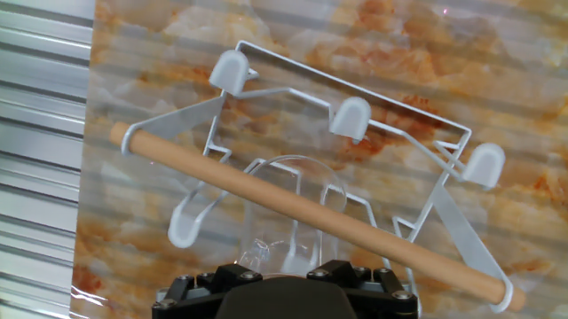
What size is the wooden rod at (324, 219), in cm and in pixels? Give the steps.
Physical span ≈ 22.4 cm
Endpoints: (131, 138), (504, 294)
Apparent span = √((504 − 131)² + (294 − 138)²) = 404 px
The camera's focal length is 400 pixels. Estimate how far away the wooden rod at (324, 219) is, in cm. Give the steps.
Distance from the camera = focal length × physical span / apparent span = 400 × 22.4 / 404 = 22.2 cm
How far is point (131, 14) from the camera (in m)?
0.40
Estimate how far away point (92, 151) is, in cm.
44.3
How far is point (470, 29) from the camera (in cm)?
36.2
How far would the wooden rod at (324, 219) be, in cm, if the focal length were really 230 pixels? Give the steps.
Distance from the camera = focal length × physical span / apparent span = 230 × 22.4 / 404 = 12.8 cm
